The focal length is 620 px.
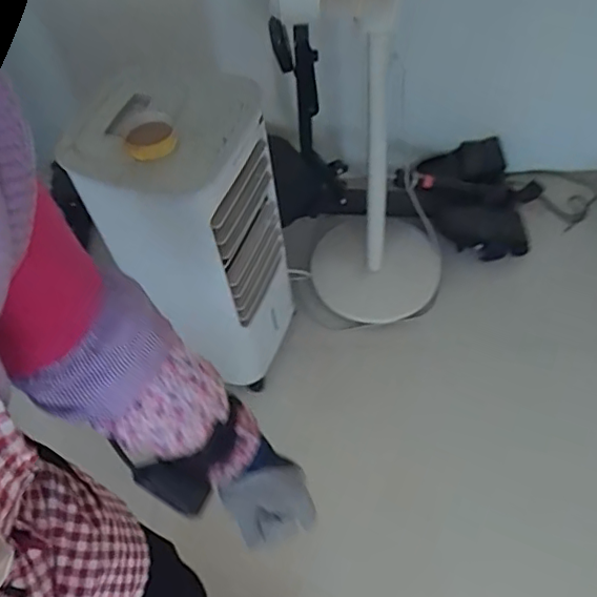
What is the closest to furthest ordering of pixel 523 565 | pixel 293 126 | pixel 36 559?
pixel 36 559
pixel 523 565
pixel 293 126

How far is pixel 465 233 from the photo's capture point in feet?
5.388

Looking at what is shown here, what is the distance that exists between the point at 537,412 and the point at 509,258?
0.423 metres

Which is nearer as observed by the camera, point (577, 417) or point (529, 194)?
point (577, 417)

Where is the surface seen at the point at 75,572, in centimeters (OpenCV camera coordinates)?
(-21.4, 26.3, 59.5)

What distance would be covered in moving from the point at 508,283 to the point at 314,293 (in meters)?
0.564

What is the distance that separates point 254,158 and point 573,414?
1.066 metres

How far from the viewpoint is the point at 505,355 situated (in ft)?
5.602

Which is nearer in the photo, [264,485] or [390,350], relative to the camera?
[264,485]

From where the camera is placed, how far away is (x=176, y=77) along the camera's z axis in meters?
1.066

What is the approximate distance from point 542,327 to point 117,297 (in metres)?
1.471

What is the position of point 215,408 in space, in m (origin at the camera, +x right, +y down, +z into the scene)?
(-0.074, 0.098, 0.555)

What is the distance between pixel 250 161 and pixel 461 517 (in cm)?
109.5

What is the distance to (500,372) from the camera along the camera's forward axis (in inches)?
66.68

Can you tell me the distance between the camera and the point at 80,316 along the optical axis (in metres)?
0.420

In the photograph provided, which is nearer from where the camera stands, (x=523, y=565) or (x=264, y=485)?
(x=264, y=485)

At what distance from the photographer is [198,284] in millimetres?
1094

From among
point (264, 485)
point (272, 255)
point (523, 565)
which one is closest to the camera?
point (264, 485)

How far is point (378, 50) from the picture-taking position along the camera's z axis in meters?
1.137

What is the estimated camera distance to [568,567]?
1468mm

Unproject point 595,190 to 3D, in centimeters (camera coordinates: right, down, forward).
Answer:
(84.1, -30.5, 175.8)

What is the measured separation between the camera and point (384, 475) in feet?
5.464

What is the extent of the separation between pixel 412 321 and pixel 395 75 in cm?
66.8
